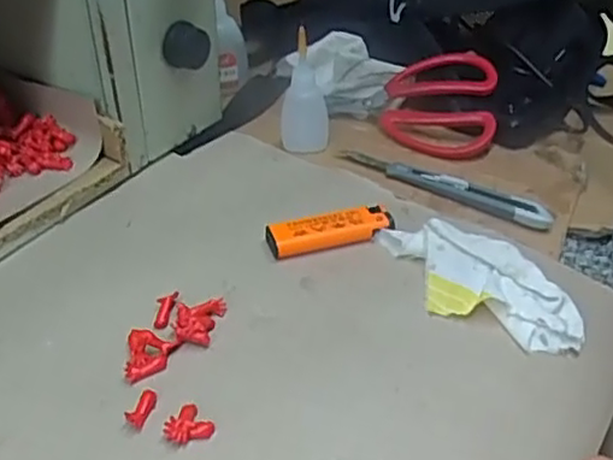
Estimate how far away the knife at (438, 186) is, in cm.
50.1
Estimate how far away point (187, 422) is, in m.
0.343
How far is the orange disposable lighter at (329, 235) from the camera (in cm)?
45.3
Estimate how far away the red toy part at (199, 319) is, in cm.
39.6
